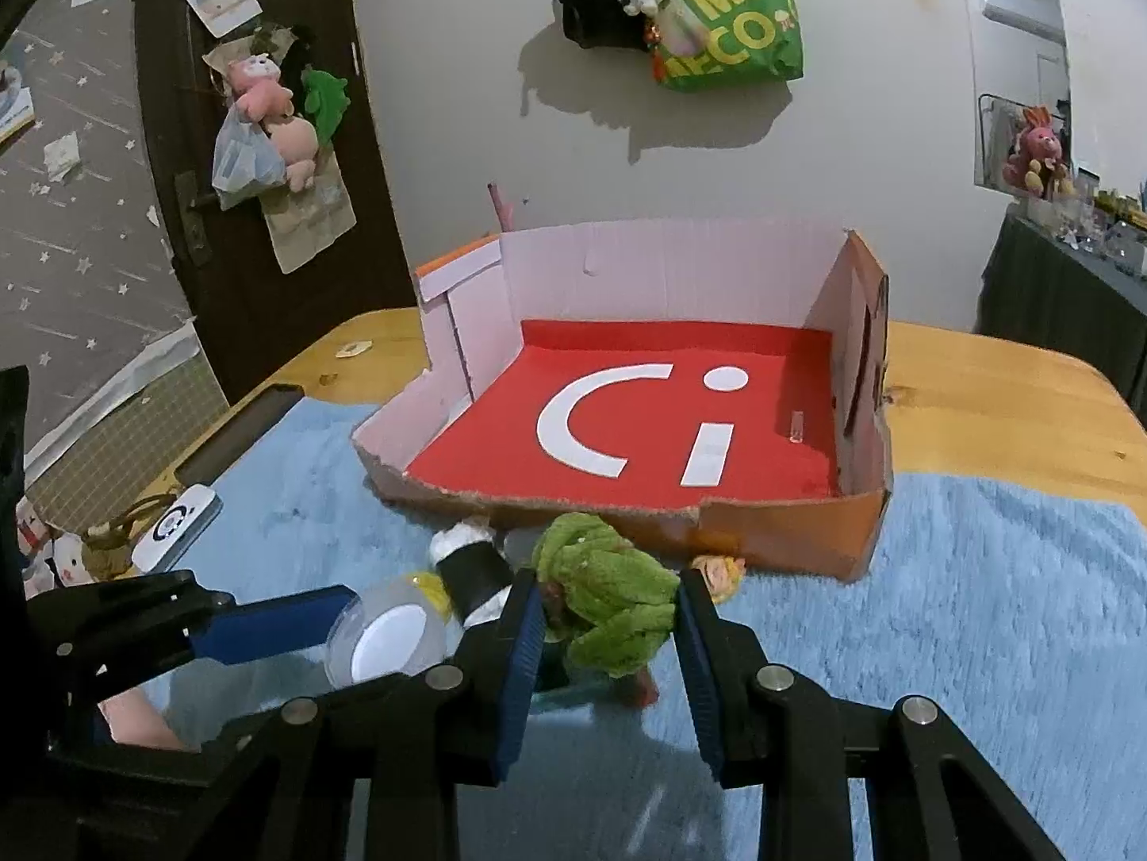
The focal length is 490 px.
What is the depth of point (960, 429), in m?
0.275
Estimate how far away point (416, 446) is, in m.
0.314
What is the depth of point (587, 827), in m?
0.135
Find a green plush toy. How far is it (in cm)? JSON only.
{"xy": [610, 597], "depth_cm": 10.6}
